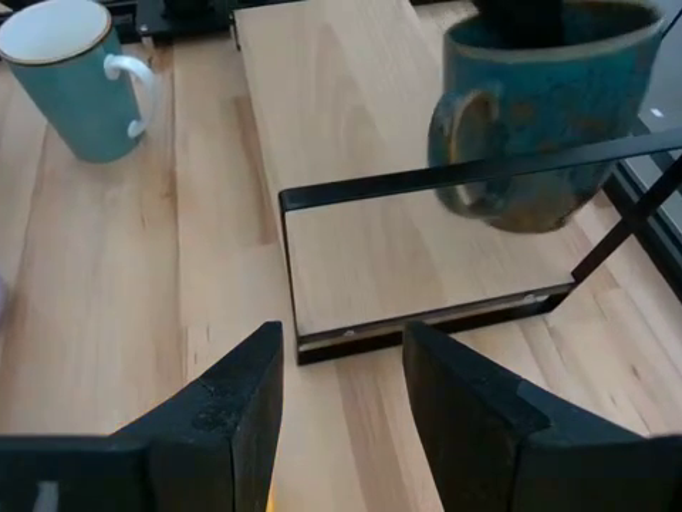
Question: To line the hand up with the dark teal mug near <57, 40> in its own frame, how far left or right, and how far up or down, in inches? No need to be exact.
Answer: left: 8in / up: 4in

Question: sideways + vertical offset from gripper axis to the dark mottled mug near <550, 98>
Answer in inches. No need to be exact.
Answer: right: 4in / up: 2in

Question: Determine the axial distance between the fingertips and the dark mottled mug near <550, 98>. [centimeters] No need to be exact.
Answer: 12cm

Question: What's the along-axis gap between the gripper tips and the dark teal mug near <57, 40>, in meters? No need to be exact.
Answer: 0.32m

